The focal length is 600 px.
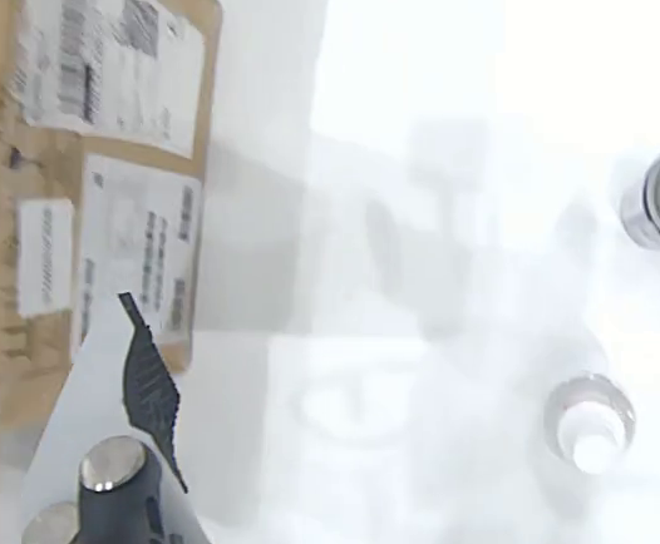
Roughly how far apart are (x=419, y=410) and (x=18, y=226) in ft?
0.71

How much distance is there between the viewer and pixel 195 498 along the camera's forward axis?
1.347 feet

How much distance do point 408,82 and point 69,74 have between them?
16.9 centimetres

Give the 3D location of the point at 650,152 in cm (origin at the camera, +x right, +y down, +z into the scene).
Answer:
(17.0, -6.3, 29.7)

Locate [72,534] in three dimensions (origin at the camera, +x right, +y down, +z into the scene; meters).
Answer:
(-0.032, 0.033, 0.087)

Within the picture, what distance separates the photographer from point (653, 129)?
0.971 feet

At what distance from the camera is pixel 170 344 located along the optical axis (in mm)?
379

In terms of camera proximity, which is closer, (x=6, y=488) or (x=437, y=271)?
(x=437, y=271)

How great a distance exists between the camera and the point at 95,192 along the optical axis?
301 millimetres

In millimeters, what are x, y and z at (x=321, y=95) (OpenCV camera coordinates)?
(-7, -104, 364)

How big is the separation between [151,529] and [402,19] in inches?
12.68

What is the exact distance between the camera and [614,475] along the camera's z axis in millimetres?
317

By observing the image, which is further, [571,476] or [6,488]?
[6,488]

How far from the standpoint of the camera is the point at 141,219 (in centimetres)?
33.4

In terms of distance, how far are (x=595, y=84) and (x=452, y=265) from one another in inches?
5.10

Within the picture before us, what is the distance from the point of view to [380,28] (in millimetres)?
349

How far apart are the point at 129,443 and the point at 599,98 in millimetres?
297

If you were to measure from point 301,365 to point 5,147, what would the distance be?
0.24 metres

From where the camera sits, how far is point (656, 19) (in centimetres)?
29.1

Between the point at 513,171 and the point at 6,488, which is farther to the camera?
the point at 6,488

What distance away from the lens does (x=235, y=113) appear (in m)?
0.39
